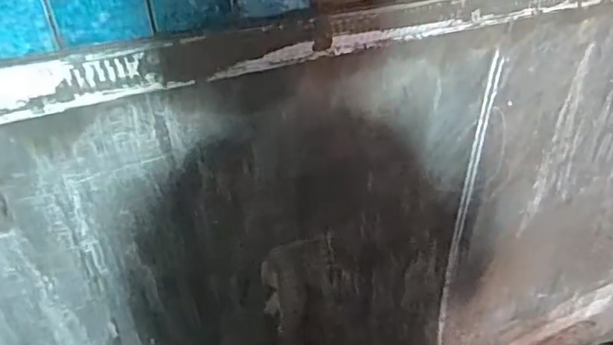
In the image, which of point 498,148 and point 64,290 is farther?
point 498,148

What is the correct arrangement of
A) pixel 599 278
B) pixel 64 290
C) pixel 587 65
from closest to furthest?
pixel 64 290 < pixel 587 65 < pixel 599 278

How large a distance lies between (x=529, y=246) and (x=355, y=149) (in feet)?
1.193

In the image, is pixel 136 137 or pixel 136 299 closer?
pixel 136 137

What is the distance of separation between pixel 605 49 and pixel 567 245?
32.8 centimetres

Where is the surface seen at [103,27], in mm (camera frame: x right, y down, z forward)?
(-112, -81, 344)

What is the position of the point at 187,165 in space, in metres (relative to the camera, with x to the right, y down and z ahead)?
(-0.085, -0.004, 0.429)

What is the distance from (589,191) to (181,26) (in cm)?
56.7

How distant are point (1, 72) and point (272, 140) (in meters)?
0.180

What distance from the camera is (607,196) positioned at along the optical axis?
0.722 m

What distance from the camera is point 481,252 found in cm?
66.8

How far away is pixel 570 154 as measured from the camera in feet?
2.058

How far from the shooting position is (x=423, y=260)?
63.4 centimetres

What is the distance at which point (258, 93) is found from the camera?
417 millimetres

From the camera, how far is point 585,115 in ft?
1.964

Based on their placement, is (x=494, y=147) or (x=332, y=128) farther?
(x=494, y=147)

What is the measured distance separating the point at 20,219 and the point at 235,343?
0.253m

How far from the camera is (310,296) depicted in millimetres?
629

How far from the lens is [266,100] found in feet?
1.389

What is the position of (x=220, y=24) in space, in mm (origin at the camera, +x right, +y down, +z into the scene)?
(-51, -92, 367)

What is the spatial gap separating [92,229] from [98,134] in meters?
0.078

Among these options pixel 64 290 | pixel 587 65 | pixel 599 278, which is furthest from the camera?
pixel 599 278

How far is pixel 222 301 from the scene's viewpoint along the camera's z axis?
1.736 feet
